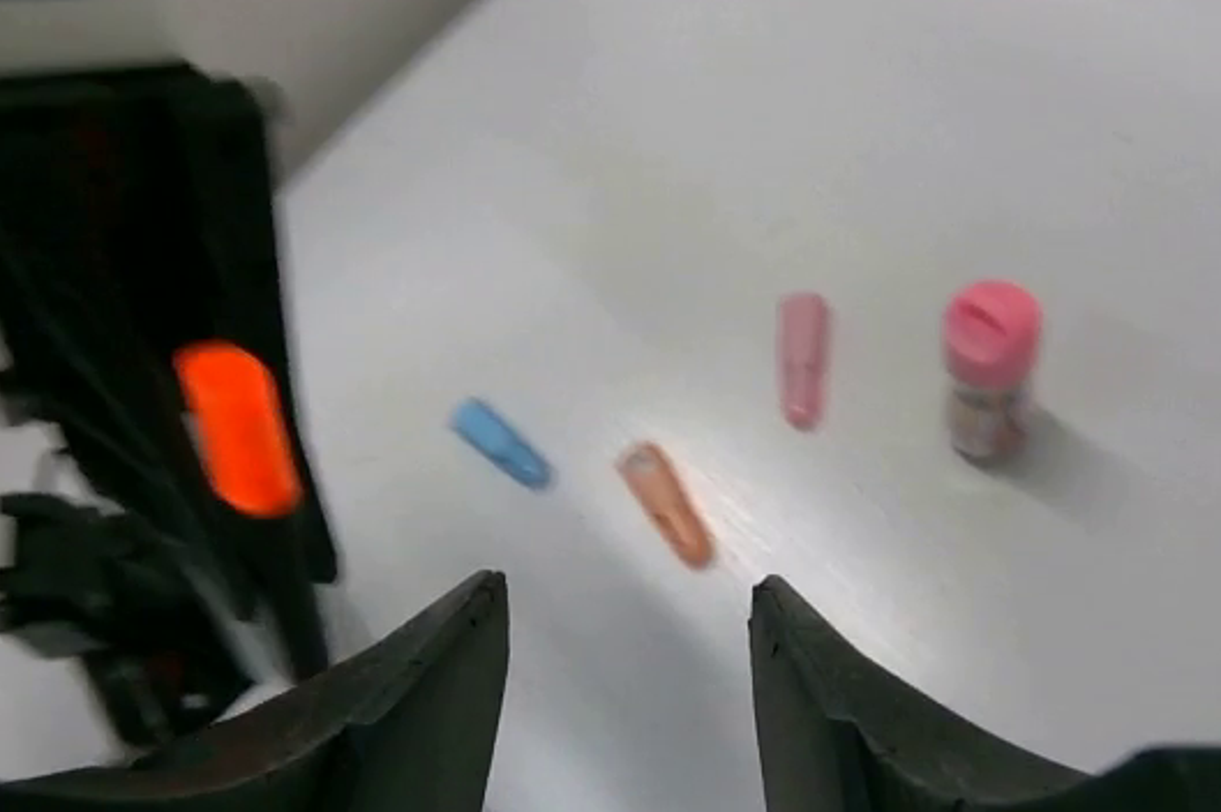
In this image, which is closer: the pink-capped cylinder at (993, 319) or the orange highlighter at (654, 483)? the pink-capped cylinder
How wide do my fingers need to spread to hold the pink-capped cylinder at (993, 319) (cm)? 3.5 cm
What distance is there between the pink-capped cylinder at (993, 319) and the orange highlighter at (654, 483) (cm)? 22.8 cm
